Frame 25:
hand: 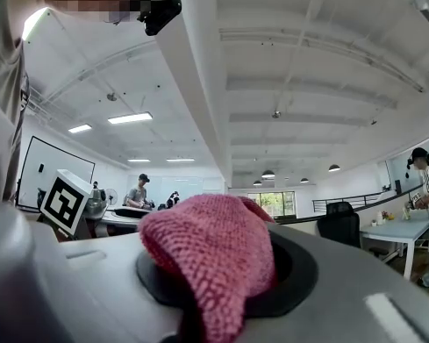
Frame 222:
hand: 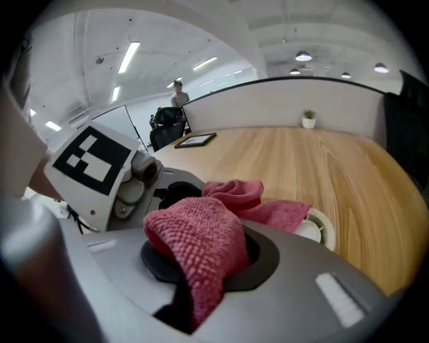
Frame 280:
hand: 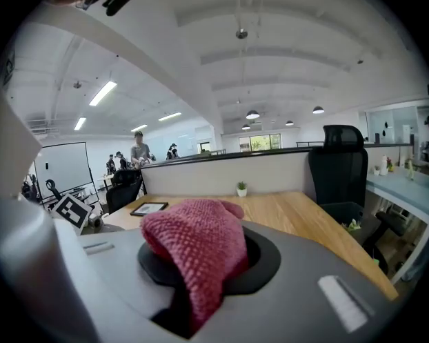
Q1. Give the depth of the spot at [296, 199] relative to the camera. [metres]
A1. 0.49m.

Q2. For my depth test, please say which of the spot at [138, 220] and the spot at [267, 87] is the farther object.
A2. The spot at [267, 87].

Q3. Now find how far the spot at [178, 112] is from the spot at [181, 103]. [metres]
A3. 0.66m.

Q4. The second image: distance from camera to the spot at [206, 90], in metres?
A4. 4.81m.

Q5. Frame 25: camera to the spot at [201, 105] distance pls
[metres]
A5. 1.24m.

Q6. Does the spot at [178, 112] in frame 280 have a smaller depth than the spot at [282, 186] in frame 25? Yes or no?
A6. Yes.

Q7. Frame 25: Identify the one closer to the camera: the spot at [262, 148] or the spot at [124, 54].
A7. The spot at [124, 54].

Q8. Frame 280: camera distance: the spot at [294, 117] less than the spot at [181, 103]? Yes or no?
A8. No.

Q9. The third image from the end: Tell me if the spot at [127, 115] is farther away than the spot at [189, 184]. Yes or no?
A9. No.

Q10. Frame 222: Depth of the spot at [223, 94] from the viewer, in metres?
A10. 0.54m.

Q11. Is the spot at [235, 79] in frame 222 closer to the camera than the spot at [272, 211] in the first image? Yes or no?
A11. Yes.

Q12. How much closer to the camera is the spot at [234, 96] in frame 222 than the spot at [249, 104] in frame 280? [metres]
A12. 4.47m.

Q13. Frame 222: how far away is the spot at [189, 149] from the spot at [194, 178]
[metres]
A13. 0.36m.

